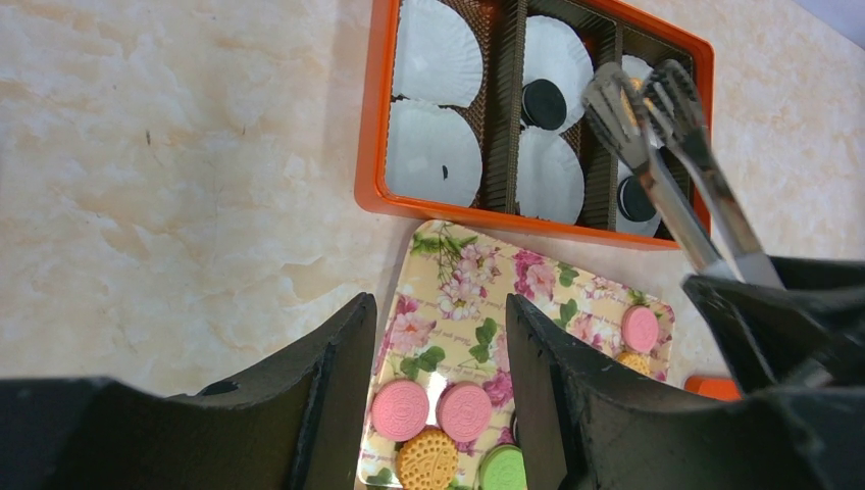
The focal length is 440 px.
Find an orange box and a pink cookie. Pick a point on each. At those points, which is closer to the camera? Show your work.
Orange box: pixel (376, 199), depth ~ 29.2 cm
Pink cookie: pixel (401, 403), depth ~ 32.6 cm
Depths: 29.2 < 32.6
Closer: orange box
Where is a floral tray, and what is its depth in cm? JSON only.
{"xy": [463, 267], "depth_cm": 35.9}
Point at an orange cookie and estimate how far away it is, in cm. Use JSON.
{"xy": [427, 453], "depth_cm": 32.8}
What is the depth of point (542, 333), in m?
0.104
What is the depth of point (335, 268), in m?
0.319
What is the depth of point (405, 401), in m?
0.327
